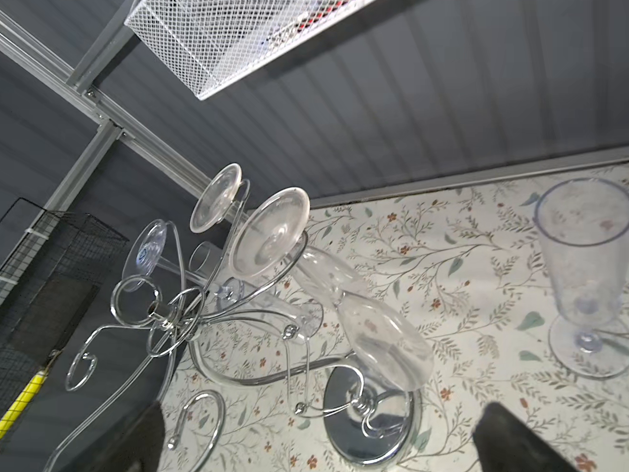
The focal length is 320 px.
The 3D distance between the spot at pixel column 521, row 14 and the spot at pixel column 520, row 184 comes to 21.8 centimetres.
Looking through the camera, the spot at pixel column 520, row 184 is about 47.6 centimetres away.
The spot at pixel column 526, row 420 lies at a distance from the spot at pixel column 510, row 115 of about 36.4 centimetres.
